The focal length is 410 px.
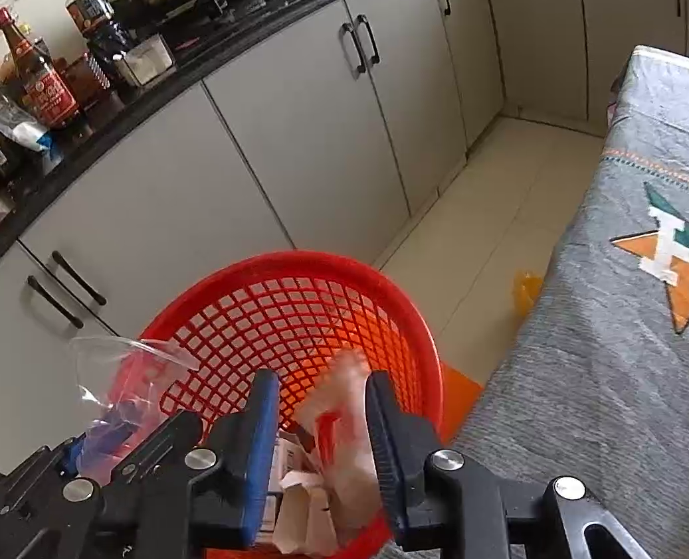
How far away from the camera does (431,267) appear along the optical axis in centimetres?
115.4

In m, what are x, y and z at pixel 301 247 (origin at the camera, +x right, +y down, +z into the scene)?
(-0.096, -0.072, 0.921)

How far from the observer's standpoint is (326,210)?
3.073 ft

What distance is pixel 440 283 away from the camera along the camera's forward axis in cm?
111.0

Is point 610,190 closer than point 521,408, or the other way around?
point 521,408

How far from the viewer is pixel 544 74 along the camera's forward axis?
1.26m

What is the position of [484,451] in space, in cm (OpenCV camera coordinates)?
(5.9, 7.2, 15.3)

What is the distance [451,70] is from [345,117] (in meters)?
0.51

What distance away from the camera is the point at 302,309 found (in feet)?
0.91

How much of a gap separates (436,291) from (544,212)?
0.45m

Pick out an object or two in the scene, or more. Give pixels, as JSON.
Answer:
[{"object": "red mesh plastic basket", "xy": [326, 295]}, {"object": "beige-and-red paper packet", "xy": [346, 428]}]

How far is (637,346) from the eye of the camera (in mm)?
156

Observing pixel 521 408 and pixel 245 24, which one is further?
pixel 245 24

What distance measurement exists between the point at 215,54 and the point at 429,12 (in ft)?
2.28

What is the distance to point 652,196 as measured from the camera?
0.21 meters

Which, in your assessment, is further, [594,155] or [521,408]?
[594,155]

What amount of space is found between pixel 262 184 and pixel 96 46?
1.437 feet

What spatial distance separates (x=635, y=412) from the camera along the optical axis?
138 mm
